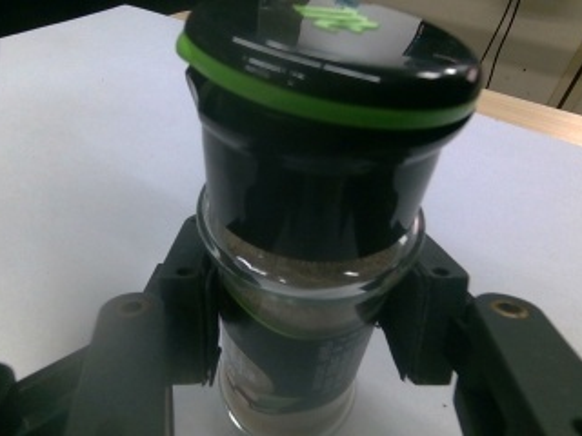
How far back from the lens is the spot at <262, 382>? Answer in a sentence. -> Seen from the camera, the spot at <262, 382> lies at a depth of 8 centimetres.
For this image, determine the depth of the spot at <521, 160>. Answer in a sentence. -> The estimated depth of the spot at <521, 160> from the camera is 24 centimetres.
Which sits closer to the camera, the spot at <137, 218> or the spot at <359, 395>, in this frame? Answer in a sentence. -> Depth-wise, of the spot at <137, 218> and the spot at <359, 395>, the nearer is the spot at <359, 395>.
